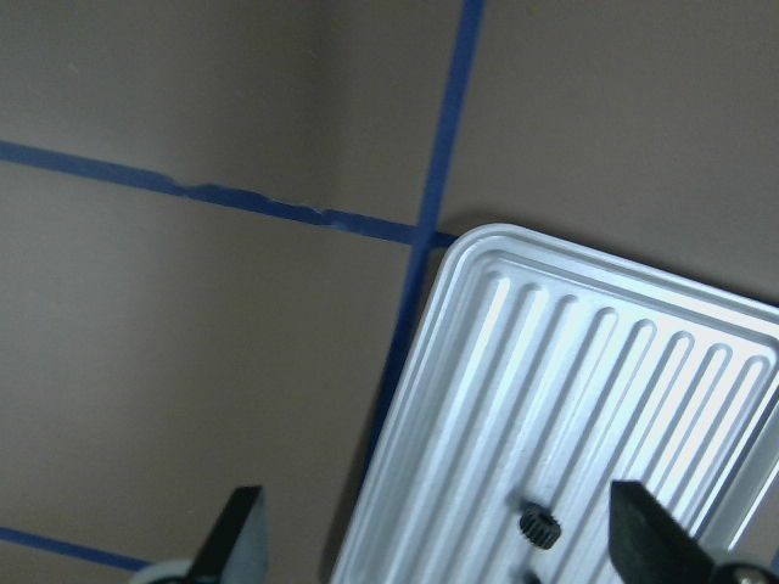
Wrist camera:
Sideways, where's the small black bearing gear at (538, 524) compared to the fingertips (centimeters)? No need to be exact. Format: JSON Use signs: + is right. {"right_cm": 7}
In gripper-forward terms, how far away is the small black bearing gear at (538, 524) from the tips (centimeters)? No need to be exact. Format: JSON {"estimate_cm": 13}
